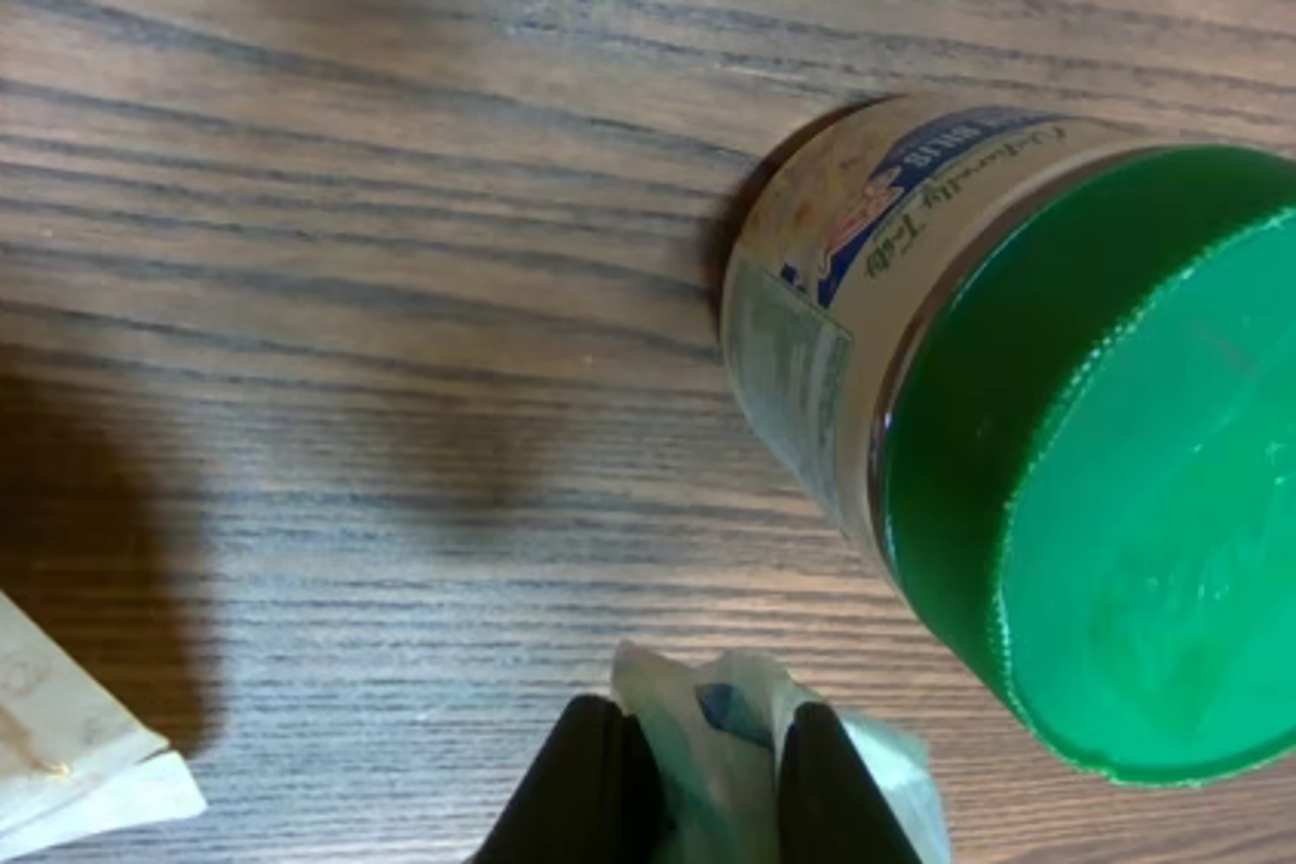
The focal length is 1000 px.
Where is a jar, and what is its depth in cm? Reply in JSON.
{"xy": [1141, 366], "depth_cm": 8.7}
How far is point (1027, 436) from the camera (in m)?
0.088
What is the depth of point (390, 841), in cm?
18.7
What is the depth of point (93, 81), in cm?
12.9
